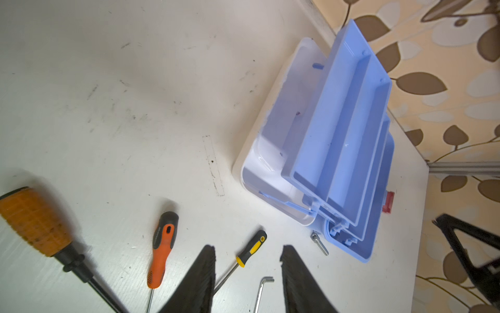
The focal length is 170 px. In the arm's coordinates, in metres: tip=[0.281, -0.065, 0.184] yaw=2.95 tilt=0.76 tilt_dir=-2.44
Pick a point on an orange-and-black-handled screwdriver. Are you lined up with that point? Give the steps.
Orange-and-black-handled screwdriver: at (161, 249)
Spot straight below the gripper: (182, 206)
Offset right in the image ≈ -0.027 m
Offset up in the image ≈ -0.042 m
Image right, in the arm's axes = (cos(yaw), sin(yaw)) = (cos(2.95), sin(2.95)) = (-0.982, 0.190)
Image up, in the arm's axes = (-sin(yaw), cos(yaw)) = (-0.190, -0.982)
Move = offset right × image right + offset up × image up = -0.027 × (-0.982, 0.190) + (-0.042) × (-0.190, -0.982) = (0.034, 0.036) m
Goal = tip + move = (0.281, -0.065) + (0.034, 0.036) = (0.315, -0.029) m
Length of the move = √(0.034² + 0.036²) = 0.050 m
Lined up (within 0.02 m)? 0.050 ≥ 0.02, so no
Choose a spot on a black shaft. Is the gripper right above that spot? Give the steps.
Black shaft: at (105, 294)
Spot straight below the gripper: (182, 206)
Offset right in the image ≈ -0.080 m
Offset up in the image ≈ -0.083 m
Image right, in the arm's axes = (cos(yaw), sin(yaw)) = (cos(2.95), sin(2.95)) = (-0.982, 0.190)
Image up, in the arm's axes = (-sin(yaw), cos(yaw)) = (-0.190, -0.982)
Move = offset right × image right + offset up × image up = -0.080 × (-0.982, 0.190) + (-0.083) × (-0.190, -0.982) = (0.094, 0.066) m
Goal = tip + move = (0.281, -0.065) + (0.094, 0.066) = (0.375, 0.001) m
Length of the move = √(0.094² + 0.066²) = 0.115 m
Lined up (within 0.02 m)? 0.115 ≥ 0.02, so no
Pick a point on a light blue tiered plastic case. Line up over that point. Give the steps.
Light blue tiered plastic case: at (344, 122)
Spot straight below the gripper: (182, 206)
Offset right in the image ≈ 0.181 m
Offset up in the image ≈ 0.107 m
Image right, in the arm's axes = (cos(yaw), sin(yaw)) = (cos(2.95), sin(2.95)) = (-0.982, 0.190)
Image up, in the arm's axes = (-sin(yaw), cos(yaw)) = (-0.190, -0.982)
Move = offset right × image right + offset up × image up = 0.181 × (-0.982, 0.190) + 0.107 × (-0.190, -0.982) = (-0.198, -0.071) m
Goal = tip + move = (0.281, -0.065) + (-0.198, -0.071) = (0.083, -0.136) m
Length of the move = √((-0.198)² + (-0.071)²) = 0.210 m
Already lined up (within 0.02 m)? 0.210 ≥ 0.02, so no
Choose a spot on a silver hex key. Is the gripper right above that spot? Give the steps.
Silver hex key: at (261, 293)
Spot straight below the gripper: (182, 206)
Offset right in the image ≈ 0.131 m
Offset up in the image ≈ -0.145 m
Image right, in the arm's axes = (cos(yaw), sin(yaw)) = (cos(2.95), sin(2.95)) = (-0.982, 0.190)
Image up, in the arm's axes = (-sin(yaw), cos(yaw)) = (-0.190, -0.982)
Move = offset right × image right + offset up × image up = 0.131 × (-0.982, 0.190) + (-0.145) × (-0.190, -0.982) = (-0.101, 0.167) m
Goal = tip + move = (0.281, -0.065) + (-0.101, 0.167) = (0.180, 0.102) m
Length of the move = √((-0.101)² + 0.167²) = 0.195 m
Lined up (within 0.02 m)? 0.195 ≥ 0.02, so no
